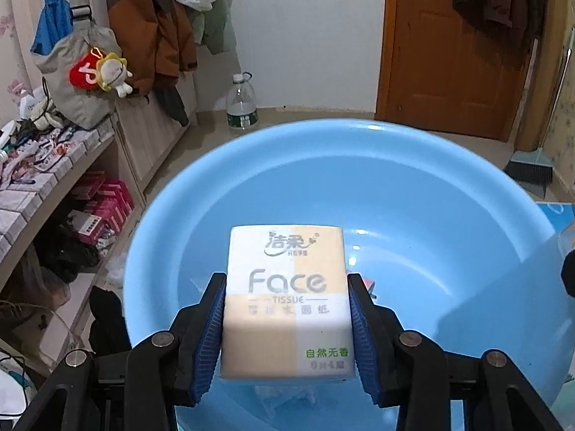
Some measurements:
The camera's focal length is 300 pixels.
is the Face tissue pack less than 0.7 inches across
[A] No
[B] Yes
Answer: [A]
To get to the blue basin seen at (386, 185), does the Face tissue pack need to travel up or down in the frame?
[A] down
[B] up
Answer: [B]
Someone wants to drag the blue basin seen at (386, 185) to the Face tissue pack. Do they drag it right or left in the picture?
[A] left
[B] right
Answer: [A]
